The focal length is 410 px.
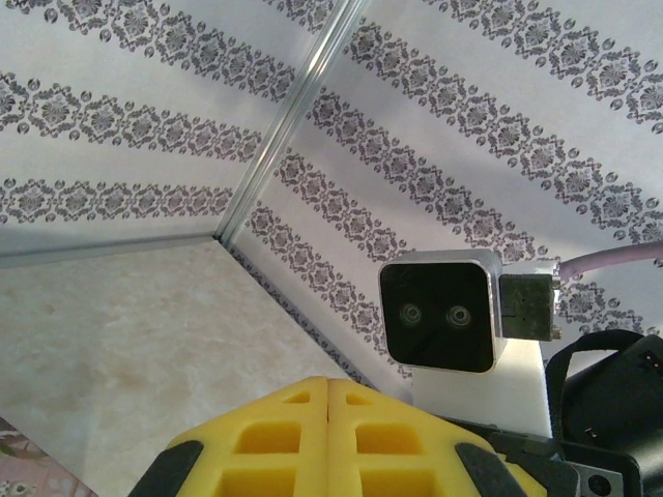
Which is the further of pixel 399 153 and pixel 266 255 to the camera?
pixel 266 255

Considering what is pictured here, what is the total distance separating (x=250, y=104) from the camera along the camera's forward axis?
2.365ft

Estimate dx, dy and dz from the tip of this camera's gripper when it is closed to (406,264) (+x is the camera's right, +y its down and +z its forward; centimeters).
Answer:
(2.9, -3.0, 5.7)

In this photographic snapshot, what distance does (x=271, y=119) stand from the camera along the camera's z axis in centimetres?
79.0

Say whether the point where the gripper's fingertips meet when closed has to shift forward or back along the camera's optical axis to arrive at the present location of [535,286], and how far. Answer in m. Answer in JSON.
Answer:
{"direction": "forward", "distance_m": 0.038}

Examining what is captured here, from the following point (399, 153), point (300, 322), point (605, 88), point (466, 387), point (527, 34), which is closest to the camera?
point (466, 387)

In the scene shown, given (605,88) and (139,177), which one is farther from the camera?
(139,177)

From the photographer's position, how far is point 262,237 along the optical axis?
2.878ft

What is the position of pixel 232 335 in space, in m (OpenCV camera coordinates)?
(-0.147, 0.135, 0.653)

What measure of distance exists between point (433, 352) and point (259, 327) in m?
0.58

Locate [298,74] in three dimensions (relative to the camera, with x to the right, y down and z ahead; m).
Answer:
(-0.048, -0.331, 0.756)

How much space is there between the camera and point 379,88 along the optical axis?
71.7cm

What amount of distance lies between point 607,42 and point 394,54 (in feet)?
1.02

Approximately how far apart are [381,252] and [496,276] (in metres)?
0.61

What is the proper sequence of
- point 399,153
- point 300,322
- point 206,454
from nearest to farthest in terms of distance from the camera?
1. point 206,454
2. point 399,153
3. point 300,322

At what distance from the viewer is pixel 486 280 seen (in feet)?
0.45

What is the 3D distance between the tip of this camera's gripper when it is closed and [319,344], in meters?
0.75

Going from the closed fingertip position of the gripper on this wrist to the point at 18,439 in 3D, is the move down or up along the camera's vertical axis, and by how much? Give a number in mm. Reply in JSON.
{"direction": "down", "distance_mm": 108}

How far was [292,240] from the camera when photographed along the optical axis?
2.763 ft

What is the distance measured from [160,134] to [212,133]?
0.10m

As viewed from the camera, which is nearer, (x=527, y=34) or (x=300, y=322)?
(x=527, y=34)

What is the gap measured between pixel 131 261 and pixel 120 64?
11.79 inches

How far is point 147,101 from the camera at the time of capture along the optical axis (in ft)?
1.88

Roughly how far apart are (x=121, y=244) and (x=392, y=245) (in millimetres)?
473

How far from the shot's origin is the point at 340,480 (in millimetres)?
55

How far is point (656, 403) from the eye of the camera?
0.566ft

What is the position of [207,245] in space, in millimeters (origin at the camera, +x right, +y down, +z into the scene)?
(-235, -12, 820)
